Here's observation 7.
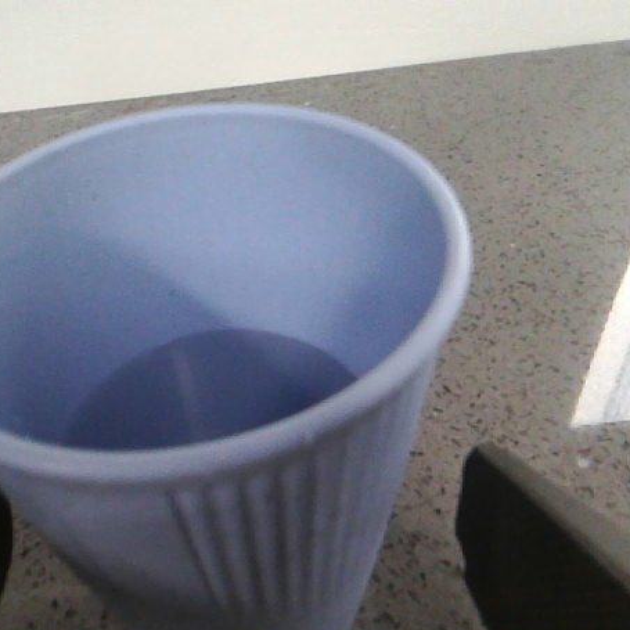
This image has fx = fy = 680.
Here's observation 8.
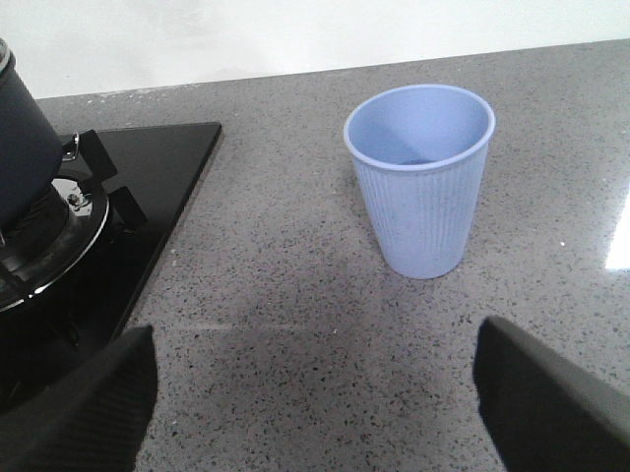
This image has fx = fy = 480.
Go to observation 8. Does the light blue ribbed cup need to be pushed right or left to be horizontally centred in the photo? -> Left
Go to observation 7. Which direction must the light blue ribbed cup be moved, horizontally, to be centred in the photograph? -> Right
